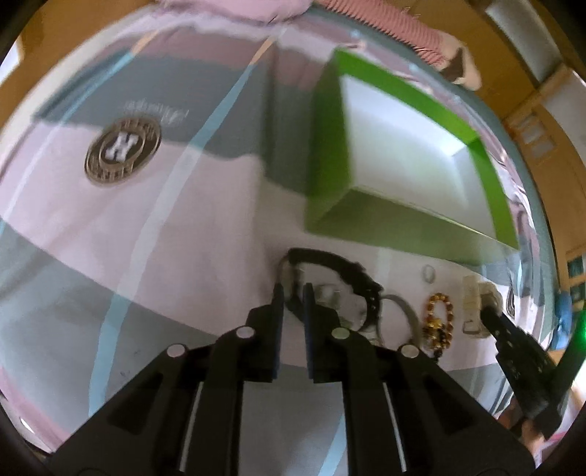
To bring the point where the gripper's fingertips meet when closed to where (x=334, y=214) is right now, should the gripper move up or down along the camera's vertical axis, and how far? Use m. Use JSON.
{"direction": "up", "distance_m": 0.046}

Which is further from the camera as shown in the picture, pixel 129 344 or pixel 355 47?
pixel 355 47

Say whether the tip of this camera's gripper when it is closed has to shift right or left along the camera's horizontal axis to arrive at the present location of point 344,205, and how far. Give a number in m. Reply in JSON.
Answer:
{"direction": "right", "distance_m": 0.031}

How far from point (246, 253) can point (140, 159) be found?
0.407 feet

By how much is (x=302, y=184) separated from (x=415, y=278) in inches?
5.57

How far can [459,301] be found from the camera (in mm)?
206

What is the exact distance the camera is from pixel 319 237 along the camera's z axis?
17.8 centimetres

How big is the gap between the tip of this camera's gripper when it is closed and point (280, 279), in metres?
0.026

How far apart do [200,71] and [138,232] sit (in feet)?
0.699

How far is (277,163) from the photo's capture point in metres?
0.190

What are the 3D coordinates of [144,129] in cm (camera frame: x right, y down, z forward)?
(-14.1, -9.8, 16.3)

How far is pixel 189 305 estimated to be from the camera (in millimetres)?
132

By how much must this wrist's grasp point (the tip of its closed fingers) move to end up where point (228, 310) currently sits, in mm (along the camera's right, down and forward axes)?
(-42, 16, 8)

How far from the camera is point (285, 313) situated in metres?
0.150

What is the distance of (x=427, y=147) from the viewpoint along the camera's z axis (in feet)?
0.939

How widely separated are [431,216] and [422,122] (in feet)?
0.733

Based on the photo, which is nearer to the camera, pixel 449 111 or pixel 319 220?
pixel 319 220

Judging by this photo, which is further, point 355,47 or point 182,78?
point 355,47

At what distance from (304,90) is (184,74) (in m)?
0.153

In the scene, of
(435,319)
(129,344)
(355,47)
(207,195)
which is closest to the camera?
(129,344)

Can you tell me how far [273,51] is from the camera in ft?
0.812

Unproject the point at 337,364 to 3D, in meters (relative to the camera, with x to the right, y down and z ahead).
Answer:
(0.015, 0.045, 0.067)

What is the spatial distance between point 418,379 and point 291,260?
0.388ft

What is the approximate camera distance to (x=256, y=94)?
202 millimetres

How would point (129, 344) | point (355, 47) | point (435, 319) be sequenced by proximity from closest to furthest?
point (129, 344) < point (435, 319) < point (355, 47)

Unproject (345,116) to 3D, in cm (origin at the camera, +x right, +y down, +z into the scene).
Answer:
(3.5, -7.9, 13.6)

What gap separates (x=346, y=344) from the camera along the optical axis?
0.232 ft
